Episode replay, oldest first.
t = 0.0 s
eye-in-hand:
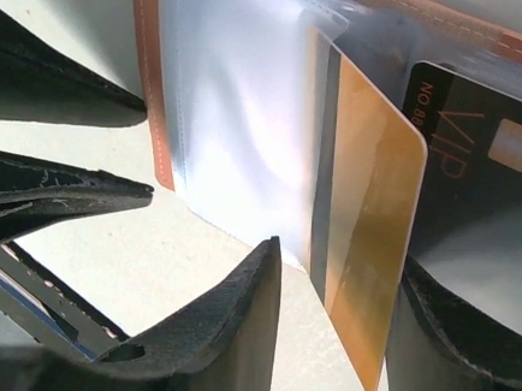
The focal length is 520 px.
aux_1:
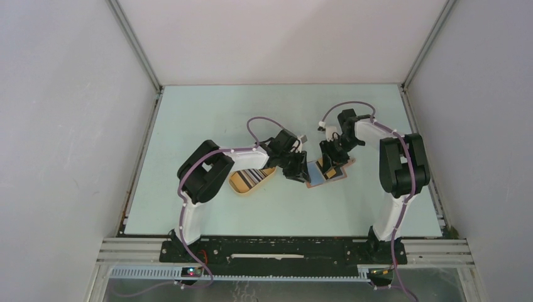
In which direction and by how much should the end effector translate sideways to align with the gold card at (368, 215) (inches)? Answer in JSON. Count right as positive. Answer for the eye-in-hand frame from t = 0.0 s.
{"right_in": 0.4}

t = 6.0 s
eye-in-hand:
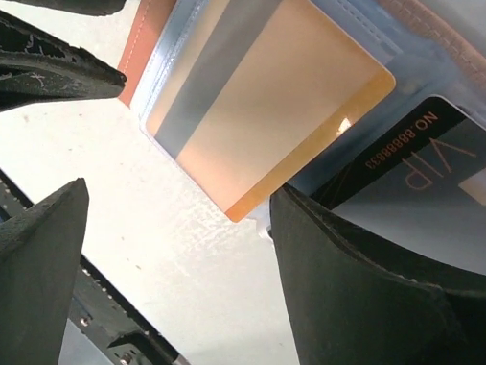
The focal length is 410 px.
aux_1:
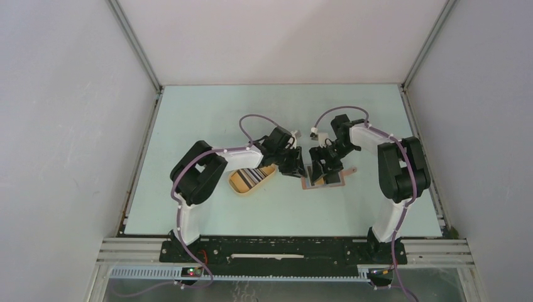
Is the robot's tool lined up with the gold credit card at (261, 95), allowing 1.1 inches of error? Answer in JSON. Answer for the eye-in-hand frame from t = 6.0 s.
{"answer": false}

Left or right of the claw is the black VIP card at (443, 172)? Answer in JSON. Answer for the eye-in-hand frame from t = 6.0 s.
{"answer": "right"}

